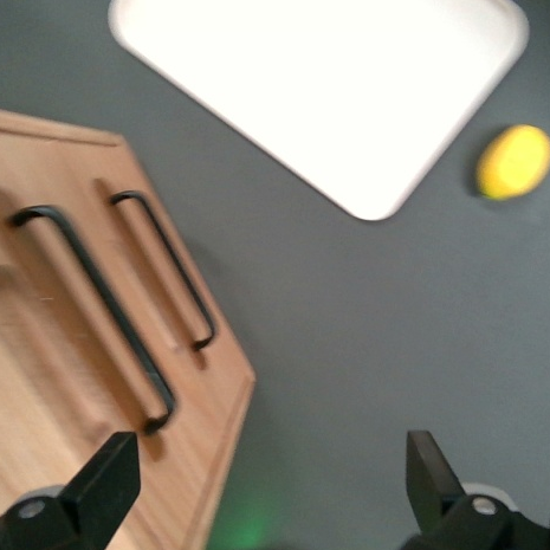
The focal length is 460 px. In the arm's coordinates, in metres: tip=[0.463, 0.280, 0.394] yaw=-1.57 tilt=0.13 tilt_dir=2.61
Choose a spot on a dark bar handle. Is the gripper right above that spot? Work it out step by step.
Dark bar handle: at (50, 212)
Going straight down, the gripper lands at: (311, 246)
Error right in the picture ≈ -0.148 m
Error up in the picture ≈ 0.069 m
Picture right, in the arm's axes = (cos(yaw), sin(yaw)) = (cos(-1.57), sin(-1.57)) = (0.001, -1.000)
Picture up, in the arm's axes = (-sin(yaw), cos(yaw)) = (1.000, 0.001)
Move = error right × picture right + error up × picture up = -0.148 × (0.001, -1.000) + 0.069 × (1.000, 0.001) = (0.069, 0.148) m
Goal = tip + move = (0.463, 0.280) + (0.069, 0.148) = (0.532, 0.428) m
Length of the move = √(0.069² + 0.148²) = 0.163 m
Lined up (within 0.02 m)? 0.163 ≥ 0.02, so no
